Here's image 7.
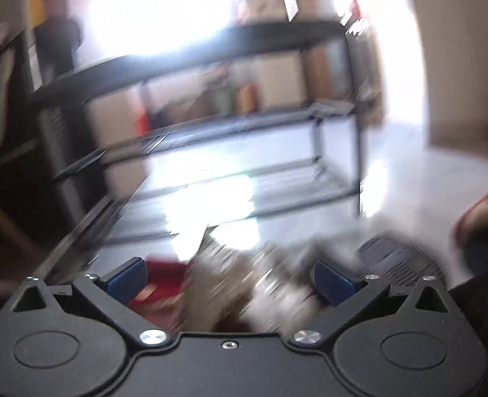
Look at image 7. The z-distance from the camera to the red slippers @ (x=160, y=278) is 19.4 in.
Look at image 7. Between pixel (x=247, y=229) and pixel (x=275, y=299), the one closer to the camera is pixel (x=275, y=299).
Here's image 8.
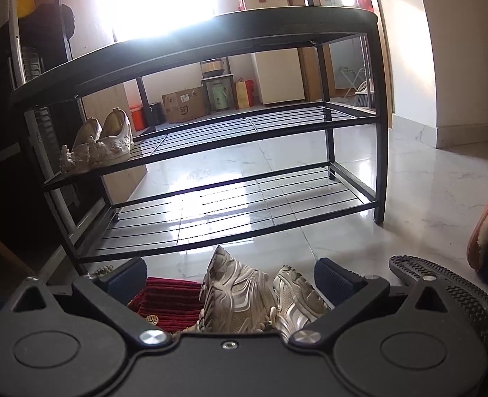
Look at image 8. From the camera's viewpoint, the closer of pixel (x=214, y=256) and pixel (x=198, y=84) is pixel (x=214, y=256).
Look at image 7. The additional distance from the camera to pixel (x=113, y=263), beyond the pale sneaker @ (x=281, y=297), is 10.7 in.
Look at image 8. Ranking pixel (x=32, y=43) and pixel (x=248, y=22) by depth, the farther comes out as pixel (x=32, y=43).
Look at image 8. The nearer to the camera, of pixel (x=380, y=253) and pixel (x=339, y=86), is pixel (x=380, y=253).
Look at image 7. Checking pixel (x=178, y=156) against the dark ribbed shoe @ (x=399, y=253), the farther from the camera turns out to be pixel (x=178, y=156).
